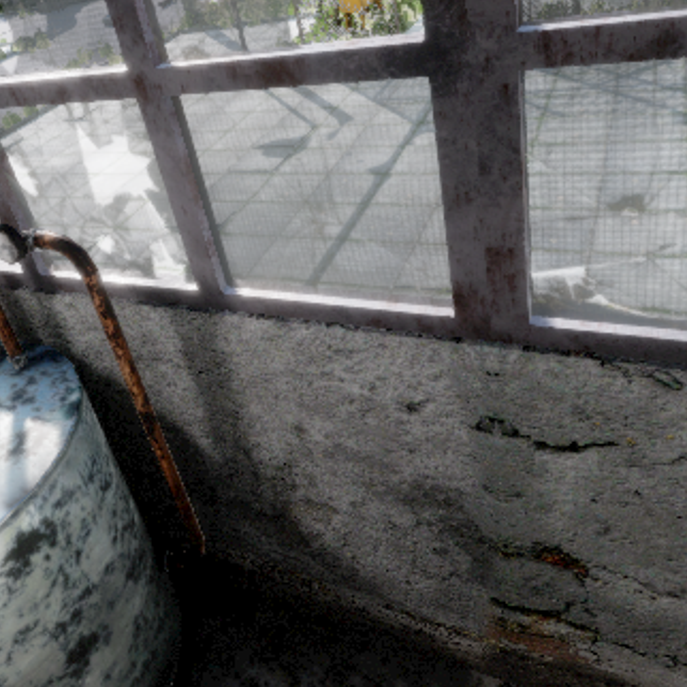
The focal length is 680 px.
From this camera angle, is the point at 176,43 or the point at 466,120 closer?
the point at 466,120

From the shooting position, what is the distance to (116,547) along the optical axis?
13.5ft

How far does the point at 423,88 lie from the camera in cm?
1339

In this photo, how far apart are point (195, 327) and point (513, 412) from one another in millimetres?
1630

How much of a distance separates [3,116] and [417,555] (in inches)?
732

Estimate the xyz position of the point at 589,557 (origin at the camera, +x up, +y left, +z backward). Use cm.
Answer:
(-97, -113, -365)

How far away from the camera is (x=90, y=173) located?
12.9 meters

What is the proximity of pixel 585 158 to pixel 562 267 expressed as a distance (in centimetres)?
279

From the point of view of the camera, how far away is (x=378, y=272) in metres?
8.51

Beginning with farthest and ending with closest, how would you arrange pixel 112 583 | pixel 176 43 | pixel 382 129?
pixel 176 43 > pixel 382 129 > pixel 112 583

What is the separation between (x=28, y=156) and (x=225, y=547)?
12696 mm

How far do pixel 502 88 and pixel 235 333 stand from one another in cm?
185

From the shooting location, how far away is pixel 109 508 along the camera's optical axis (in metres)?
4.06

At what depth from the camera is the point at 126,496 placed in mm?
4436

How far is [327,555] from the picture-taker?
15.0 feet

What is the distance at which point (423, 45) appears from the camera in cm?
230

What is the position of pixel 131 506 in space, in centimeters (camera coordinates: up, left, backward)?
(-103, 140, -448)

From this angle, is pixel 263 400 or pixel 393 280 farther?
pixel 393 280

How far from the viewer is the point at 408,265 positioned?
849 cm

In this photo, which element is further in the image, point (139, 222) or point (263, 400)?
point (139, 222)

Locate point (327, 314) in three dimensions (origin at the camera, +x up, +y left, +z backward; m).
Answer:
(0.16, 0.09, -3.29)

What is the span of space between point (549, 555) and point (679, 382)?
1.31 m

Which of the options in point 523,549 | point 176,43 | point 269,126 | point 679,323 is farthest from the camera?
point 176,43
